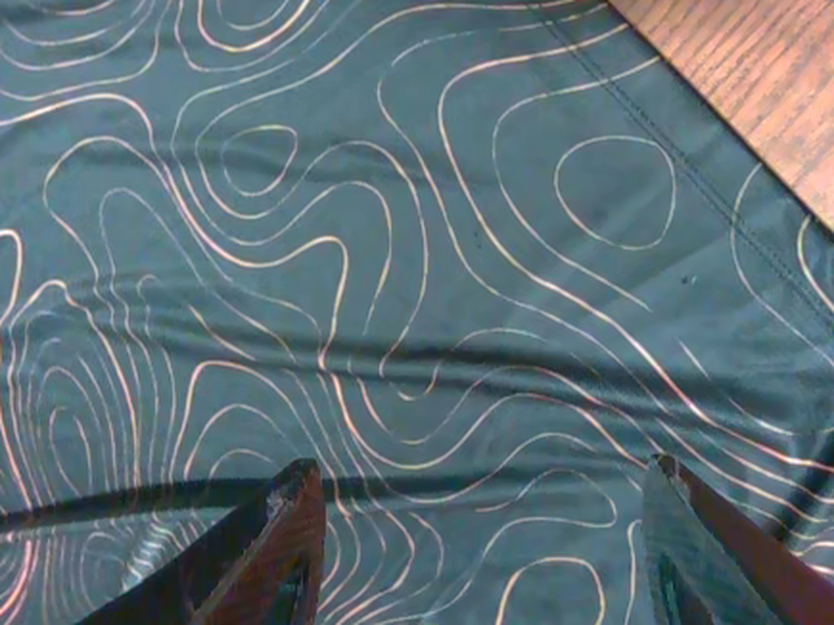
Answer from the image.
Tell me whether the patterned cloth at 351,225 is left or right of the end effector. left
Depth estimate for the patterned cloth at 351,225, please. Report lengths in millimeters. Digits only. 266
